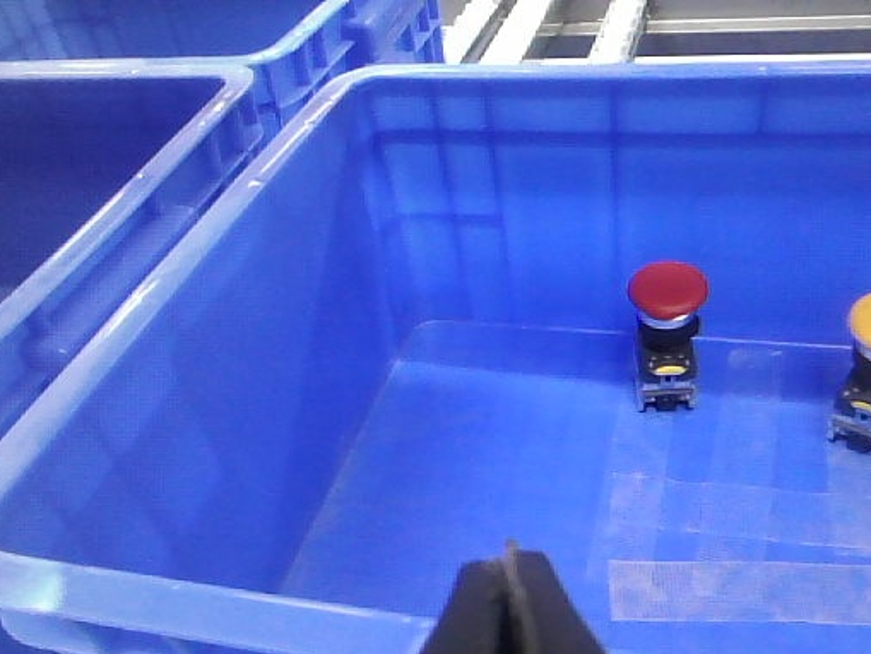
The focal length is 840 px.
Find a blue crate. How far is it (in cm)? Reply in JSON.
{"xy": [367, 380], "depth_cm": 47.8}
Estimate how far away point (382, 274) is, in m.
0.49
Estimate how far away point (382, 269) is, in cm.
48.7
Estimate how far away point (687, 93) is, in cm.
39.7
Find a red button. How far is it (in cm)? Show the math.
Position in the image: (668, 290)
Edges: (628, 290), (707, 290)
Span in pixels = 707 - 628 = 79 px
Real span ≈ 3.8 cm
Distance from the camera = focal length * real span / span in pixels = 840 * 3.8 / 79 = 40.4 cm
